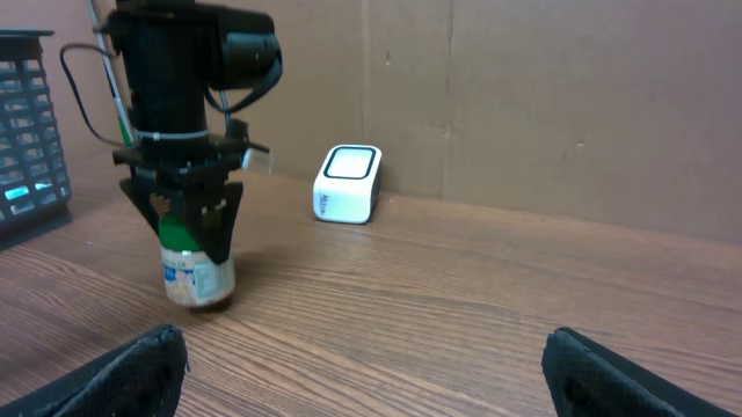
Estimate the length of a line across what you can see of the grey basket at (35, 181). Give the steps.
Physical span ~ 26.2 cm
Opposite edges: (35, 30), (35, 218)
Span in the image = 218 - 30 = 188 px
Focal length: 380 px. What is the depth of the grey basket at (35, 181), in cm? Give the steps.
Depth = focal length * physical span / span in the image = 380 * 26.2 / 188 = 53.0 cm
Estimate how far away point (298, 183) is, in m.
0.743
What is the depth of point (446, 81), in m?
0.578
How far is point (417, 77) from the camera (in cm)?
59.4
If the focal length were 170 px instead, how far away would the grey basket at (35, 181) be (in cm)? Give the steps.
Depth = focal length * physical span / span in the image = 170 * 26.2 / 188 = 23.7 cm
